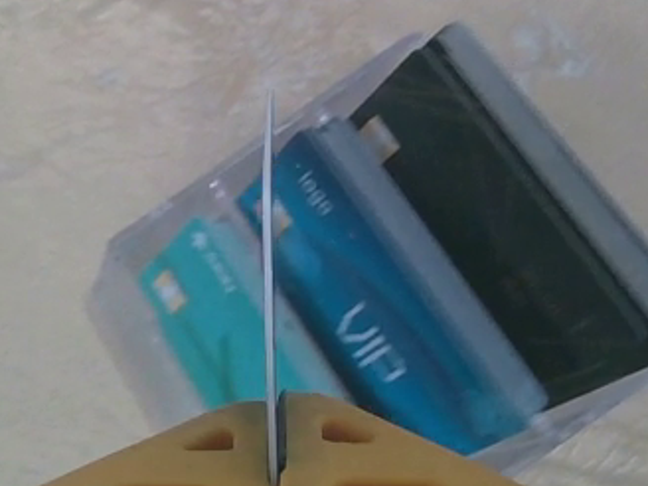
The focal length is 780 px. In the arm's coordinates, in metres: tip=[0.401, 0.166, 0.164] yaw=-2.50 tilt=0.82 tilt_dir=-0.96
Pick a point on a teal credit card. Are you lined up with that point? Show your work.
Teal credit card: pixel (204, 287)
Going straight down, the gripper lands at: (268, 439)
Offset right in the image ~ -0.018 m
Offset up in the image ~ 0.038 m
Image right, in the arm's axes = (cos(yaw), sin(yaw)) = (cos(-2.50), sin(-2.50)) = (-0.801, -0.598)
Image up, in the arm's axes = (-sin(yaw), cos(yaw)) = (0.598, -0.801)
Move = offset right * image right + offset up * image up = -0.018 * (-0.801, -0.598) + 0.038 * (0.598, -0.801) = (0.037, -0.020) m
Goal = tip + move = (0.401, 0.166) + (0.037, -0.020) = (0.438, 0.146) m
Length of the move = sqrt(0.037**2 + (-0.020)**2) = 0.042 m
Lined up (within 0.02 m)? 0.042 >= 0.02, so no
